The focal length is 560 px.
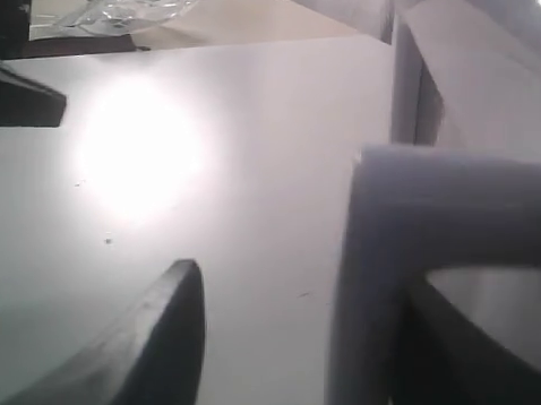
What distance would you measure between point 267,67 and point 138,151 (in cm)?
35.6

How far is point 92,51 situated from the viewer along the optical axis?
38.26 inches

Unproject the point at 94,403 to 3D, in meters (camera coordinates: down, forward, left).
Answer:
(0.024, 0.070, 0.021)

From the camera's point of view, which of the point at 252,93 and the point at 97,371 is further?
the point at 252,93

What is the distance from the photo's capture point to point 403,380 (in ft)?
0.330

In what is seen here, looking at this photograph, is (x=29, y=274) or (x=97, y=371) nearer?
(x=97, y=371)

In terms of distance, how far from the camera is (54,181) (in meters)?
0.579

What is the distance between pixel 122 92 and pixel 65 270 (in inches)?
16.11

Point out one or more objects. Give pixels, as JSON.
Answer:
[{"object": "plastic bag", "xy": [135, 2]}]

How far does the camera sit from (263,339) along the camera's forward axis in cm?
39.8

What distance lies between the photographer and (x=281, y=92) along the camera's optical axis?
0.809m

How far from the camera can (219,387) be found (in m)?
0.364

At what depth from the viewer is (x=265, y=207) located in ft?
1.758

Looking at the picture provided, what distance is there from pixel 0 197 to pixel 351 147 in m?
0.373

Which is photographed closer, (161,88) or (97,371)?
(97,371)

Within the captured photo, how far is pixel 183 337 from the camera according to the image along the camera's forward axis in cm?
9.6

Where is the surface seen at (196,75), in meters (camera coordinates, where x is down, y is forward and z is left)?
(-0.201, 0.872, 0.117)
